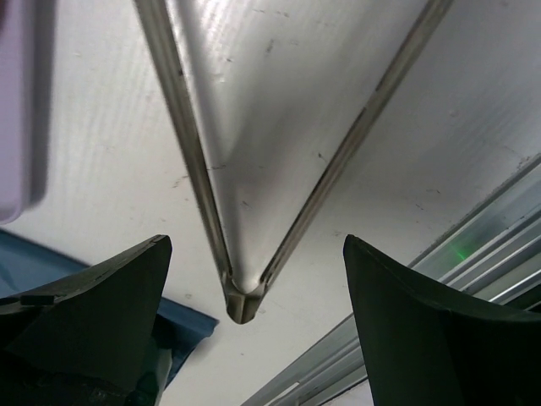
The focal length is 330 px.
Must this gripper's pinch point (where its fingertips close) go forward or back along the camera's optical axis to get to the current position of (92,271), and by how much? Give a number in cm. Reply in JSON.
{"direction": "back", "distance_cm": 4.8}

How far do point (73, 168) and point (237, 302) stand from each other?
0.447ft

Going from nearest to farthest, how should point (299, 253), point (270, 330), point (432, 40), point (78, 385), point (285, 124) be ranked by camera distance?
point (78, 385)
point (432, 40)
point (285, 124)
point (299, 253)
point (270, 330)

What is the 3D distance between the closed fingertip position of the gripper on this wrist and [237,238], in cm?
5.6

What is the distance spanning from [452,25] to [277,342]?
239mm

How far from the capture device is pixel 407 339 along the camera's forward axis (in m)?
0.084

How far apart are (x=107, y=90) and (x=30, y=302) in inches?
4.51

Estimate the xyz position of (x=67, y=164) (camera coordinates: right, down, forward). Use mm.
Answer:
(-115, -25, 185)

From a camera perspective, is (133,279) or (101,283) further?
(133,279)

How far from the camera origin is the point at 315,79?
0.467ft

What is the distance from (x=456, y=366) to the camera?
0.062 meters

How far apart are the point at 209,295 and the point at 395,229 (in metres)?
0.137

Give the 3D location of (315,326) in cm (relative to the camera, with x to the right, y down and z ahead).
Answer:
(3.4, 9.0, 25.0)

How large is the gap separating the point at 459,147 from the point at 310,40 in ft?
0.277

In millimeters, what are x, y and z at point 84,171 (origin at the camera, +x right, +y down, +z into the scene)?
(-106, -21, 187)

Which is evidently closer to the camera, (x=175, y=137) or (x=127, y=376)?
(x=127, y=376)

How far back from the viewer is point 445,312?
68mm

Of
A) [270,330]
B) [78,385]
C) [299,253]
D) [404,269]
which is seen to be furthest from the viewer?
[270,330]

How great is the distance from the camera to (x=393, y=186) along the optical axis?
0.169 m

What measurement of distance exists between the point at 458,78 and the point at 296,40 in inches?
2.71

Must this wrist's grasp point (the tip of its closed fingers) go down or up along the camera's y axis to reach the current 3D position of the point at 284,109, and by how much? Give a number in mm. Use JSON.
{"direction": "up", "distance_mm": 62}

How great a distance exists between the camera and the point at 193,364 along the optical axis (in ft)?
1.001

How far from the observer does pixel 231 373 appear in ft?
1.009

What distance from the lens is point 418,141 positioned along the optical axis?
0.504 ft

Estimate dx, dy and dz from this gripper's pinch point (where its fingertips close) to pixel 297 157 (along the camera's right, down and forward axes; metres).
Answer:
(0.020, -0.042, 0.017)

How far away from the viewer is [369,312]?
0.115m

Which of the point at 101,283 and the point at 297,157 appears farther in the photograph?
the point at 297,157
